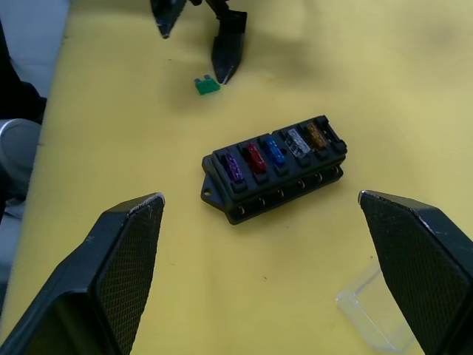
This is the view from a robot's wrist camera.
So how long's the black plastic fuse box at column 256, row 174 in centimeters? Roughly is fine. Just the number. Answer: 10
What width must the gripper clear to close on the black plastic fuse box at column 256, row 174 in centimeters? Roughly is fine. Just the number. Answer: 5
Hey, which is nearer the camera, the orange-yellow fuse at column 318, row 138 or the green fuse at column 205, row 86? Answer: orange-yellow fuse
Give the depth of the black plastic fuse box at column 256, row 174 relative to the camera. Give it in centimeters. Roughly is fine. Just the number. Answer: 17
